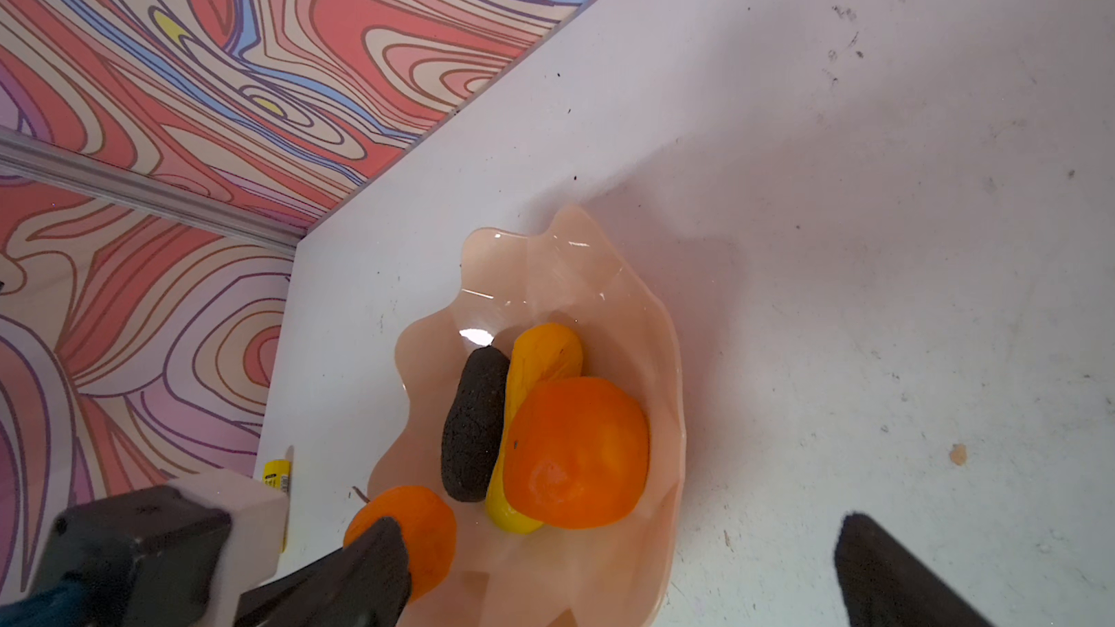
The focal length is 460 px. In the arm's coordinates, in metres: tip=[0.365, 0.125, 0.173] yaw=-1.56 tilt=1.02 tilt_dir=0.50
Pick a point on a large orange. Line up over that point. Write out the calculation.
Large orange: at (578, 435)
Spot straight below the gripper: (822, 504)
Error right in the picture ≈ -0.086 m
Error up in the picture ≈ 0.029 m
Picture right, in the arm's axes = (cos(yaw), sin(yaw)) = (cos(-1.56), sin(-1.56)) = (0.011, -1.000)
Picture up, in the arm's axes = (-sin(yaw), cos(yaw)) = (1.000, 0.011)
Move = error right × picture right + error up × picture up = -0.086 × (0.011, -1.000) + 0.029 × (1.000, 0.011) = (0.028, 0.086) m
New position = tip + move = (0.365, 0.125) + (0.028, 0.086) = (0.393, 0.211) m
Length of the move = √(0.028² + 0.086²) = 0.090 m
Lined up already (within 0.02 m)? 0.090 ≥ 0.02, so no
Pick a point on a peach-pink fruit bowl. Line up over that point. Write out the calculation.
Peach-pink fruit bowl: at (546, 598)
Spot straight below the gripper: (822, 504)
Error right in the picture ≈ -0.150 m
Error up in the picture ≈ -0.046 m
Picture right, in the arm's axes = (cos(yaw), sin(yaw)) = (cos(-1.56), sin(-1.56)) = (0.011, -1.000)
Picture up, in the arm's axes = (-sin(yaw), cos(yaw)) = (1.000, 0.011)
Move = error right × picture right + error up × picture up = -0.150 × (0.011, -1.000) + (-0.046) × (1.000, 0.011) = (-0.048, 0.149) m
New position = tip + move = (0.365, 0.125) + (-0.048, 0.149) = (0.317, 0.274) m
Length of the move = √((-0.048)² + 0.149²) = 0.157 m
Lined up already (within 0.02 m)? 0.157 ≥ 0.02, so no
